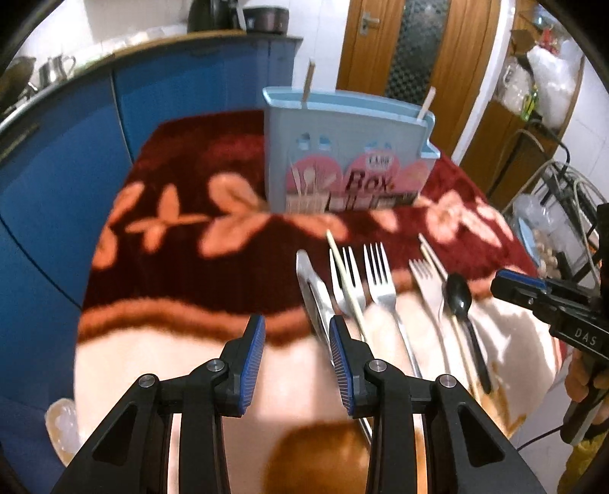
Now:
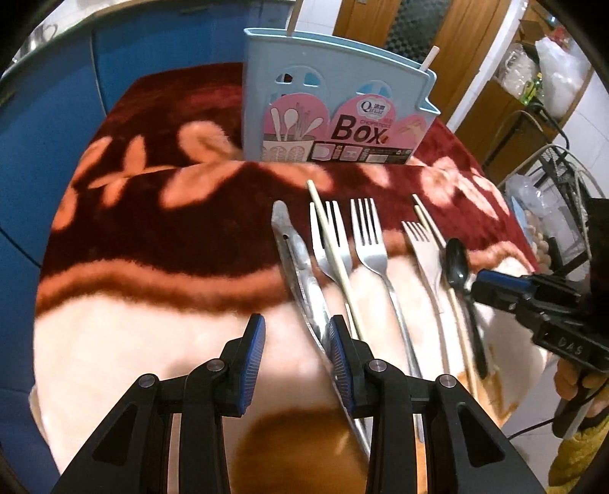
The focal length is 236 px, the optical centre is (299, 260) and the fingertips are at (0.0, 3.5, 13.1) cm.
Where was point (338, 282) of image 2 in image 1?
[354, 318]
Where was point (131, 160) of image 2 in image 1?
[166, 208]
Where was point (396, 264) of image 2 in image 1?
[404, 300]
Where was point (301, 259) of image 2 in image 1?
[322, 300]
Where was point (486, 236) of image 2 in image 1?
[488, 264]
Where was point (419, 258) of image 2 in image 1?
[423, 293]
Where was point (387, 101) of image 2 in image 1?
[391, 153]
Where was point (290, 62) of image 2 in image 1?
[306, 127]
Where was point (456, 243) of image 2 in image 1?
[456, 277]
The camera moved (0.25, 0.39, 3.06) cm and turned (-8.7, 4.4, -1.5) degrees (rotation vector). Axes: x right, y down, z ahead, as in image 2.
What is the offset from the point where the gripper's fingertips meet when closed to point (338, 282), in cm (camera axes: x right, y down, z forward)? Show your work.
In image 1: (354, 318)
Lens distortion: small
With the camera's turn undone = (354, 318) rotated by (8.7, -4.4, 1.5) degrees = (333, 282)
Disparity in x = 333 - 338 = -5 px, too small to triangulate
Depth by eye: about 14.6 cm
Right of the camera = (x - centre x) * depth / focal length = (338 - 299) * 14.6 / 236 = 2.4 cm
Down from the camera = (y - centre y) * depth / focal length = (282 - 260) * 14.6 / 236 = 1.4 cm
From the fingertips = (right, down, depth) - fingertips = (2.4, 1.4, 14.6) - (0.0, 3.5, 13.1) = (2.4, -2.1, 1.5) cm
Between the fingers? no
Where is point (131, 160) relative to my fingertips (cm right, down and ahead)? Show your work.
In image 1: (166, 208)
Lens distortion: too large to triangulate
Depth by eye: about 17.7 cm
Right of the camera: about -16.9 cm
Down from the camera: about -10.0 cm
From the fingertips = (right, down, depth) - fingertips = (-16.9, -10.0, 17.7) - (0.0, 3.5, 13.1) = (-16.9, -13.5, 4.6) cm
Between the fingers? no
